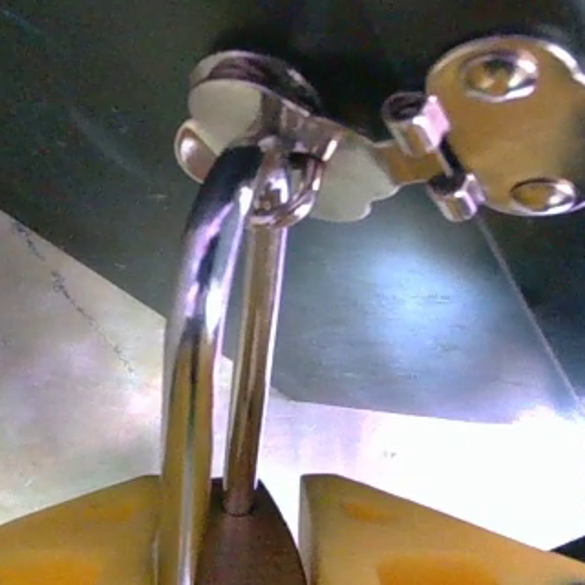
**Question:** how far from the silver shackle at (202,351) are the gripper tips right now
(a) 4.1 cm (b) 1.2 cm (c) 7.5 cm (d) 2.2 cm
**Answer:** (a) 4.1 cm

